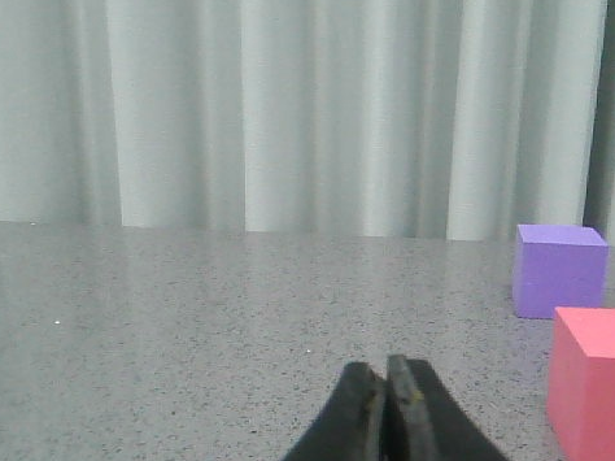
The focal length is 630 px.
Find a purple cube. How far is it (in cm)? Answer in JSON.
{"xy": [559, 268], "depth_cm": 46.9}
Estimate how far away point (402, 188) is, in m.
0.720
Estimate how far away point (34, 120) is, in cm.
72.1
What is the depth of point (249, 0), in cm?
66.1
